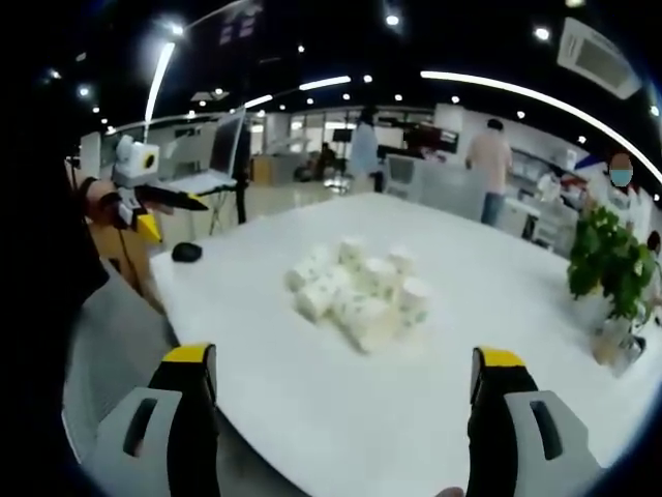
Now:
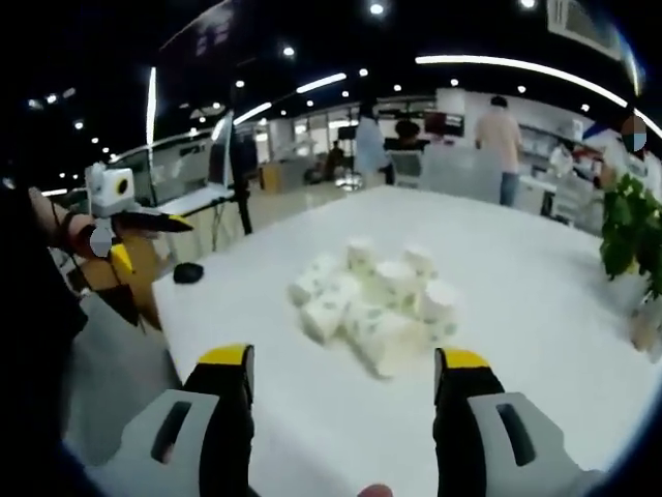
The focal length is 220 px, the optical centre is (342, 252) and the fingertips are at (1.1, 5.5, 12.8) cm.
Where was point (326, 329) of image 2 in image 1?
[319, 309]
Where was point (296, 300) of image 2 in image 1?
[292, 285]
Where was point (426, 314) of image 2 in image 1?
[402, 302]
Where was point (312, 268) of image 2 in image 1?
[310, 258]
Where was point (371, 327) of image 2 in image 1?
[357, 310]
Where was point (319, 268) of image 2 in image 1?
[315, 259]
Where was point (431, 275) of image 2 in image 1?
[410, 274]
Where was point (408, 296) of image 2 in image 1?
[388, 289]
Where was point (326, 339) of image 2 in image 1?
[317, 318]
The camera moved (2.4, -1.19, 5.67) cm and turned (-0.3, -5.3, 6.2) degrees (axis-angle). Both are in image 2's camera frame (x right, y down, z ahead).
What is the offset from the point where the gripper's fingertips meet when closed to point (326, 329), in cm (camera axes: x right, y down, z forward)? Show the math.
Match in image 1: (319, 309)
Lens distortion: small
Corrected for the turn = (319, 309) rotated by (0.3, 5.3, -6.2) degrees = (346, 309)
Shift in x = 346 - 326 = 20 px
Pixels from centre = 346 - 342 = 4 px
Depth = (focal length × move right - pixels from centre × move ahead) / shift = (220 × 2.4 - 4 × 5.67) / 20 = (528 - 22.68) / 20 = 505.32 / 20 = 25.3 cm
Right of the camera ≈ -1.9 cm
Down from the camera ≈ 9.3 cm
From the fingertips = (right, down, depth) - fingertips = (-1.9, 9.3, 25.3) - (1.1, 5.5, 12.8) = (-3.0, 3.8, 12.5) cm
Between the fingers? no
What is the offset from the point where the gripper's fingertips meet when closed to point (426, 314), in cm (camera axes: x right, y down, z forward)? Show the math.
Match in image 1: (402, 302)
Lens distortion: too large to triangulate
Depth ≈ 23.2 cm
Right of the camera ≈ 9.6 cm
Down from the camera ≈ 7.1 cm
From the fingertips = (right, down, depth) - fingertips = (9.6, 7.1, 23.2) - (1.1, 5.5, 12.8) = (8.5, 1.6, 10.4) cm
Between the fingers? no
